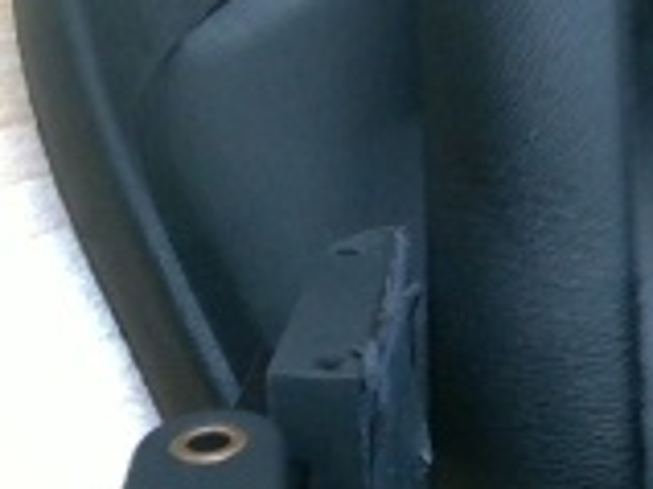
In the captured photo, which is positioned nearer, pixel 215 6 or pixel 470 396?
pixel 470 396

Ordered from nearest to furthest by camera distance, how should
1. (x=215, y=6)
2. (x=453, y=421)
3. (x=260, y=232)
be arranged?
(x=453, y=421) → (x=260, y=232) → (x=215, y=6)

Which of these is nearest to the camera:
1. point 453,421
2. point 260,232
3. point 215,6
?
point 453,421

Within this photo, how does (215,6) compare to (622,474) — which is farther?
(215,6)

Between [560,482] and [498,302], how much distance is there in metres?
0.020

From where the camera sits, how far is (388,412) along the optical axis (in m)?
0.077

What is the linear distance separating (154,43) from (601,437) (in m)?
0.088

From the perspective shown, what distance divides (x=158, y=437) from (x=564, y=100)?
5.6 cm

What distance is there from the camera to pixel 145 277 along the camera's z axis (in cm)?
12.0

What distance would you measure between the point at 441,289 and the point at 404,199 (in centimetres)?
5.0

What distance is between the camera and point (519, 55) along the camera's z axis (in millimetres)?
100

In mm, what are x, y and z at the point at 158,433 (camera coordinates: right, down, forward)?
(-13, 15, 74)

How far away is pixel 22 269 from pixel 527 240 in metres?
0.080

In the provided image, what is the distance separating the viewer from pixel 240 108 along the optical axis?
13.1cm

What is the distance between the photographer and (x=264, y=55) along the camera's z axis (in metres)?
0.137

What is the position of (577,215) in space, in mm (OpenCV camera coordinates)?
(27, -3, 94)

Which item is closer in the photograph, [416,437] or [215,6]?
[416,437]

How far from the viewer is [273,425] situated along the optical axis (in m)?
0.073

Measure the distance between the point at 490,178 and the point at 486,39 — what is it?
0.055 feet

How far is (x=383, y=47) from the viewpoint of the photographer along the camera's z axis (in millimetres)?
149

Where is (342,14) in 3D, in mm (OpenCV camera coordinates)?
(3, -37, 149)

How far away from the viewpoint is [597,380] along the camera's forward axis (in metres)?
0.087

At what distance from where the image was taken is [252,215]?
12.1 centimetres
